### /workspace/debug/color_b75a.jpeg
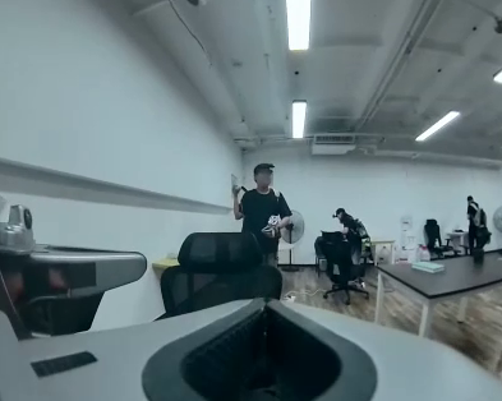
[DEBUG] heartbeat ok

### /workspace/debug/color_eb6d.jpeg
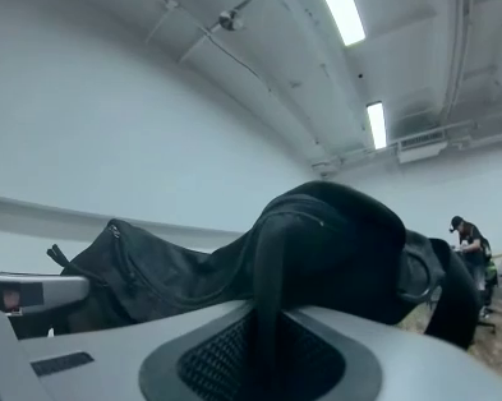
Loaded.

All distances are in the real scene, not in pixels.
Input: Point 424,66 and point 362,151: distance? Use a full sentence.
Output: Taking depth into account, point 424,66 and point 362,151 are 1.8 m apart.
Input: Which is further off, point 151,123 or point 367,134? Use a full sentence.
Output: Of the two, point 151,123 and point 367,134, the farther is point 367,134.
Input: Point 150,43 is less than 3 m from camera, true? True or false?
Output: true
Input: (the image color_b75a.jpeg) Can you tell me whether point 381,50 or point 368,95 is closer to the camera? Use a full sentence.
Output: Of point 381,50 and point 368,95, nearest the camera position is point 381,50.
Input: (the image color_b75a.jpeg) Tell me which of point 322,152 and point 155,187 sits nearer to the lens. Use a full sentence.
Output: Checking point 322,152 against point 155,187, the one with less depth is point 155,187.
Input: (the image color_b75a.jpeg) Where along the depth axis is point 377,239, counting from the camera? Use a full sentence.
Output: Relative to the camera, point 377,239 sits at a depth of 3.7 m.
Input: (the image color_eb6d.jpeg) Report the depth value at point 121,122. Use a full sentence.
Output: In camera coordinates, point 121,122 has a depth of 1.2 m.
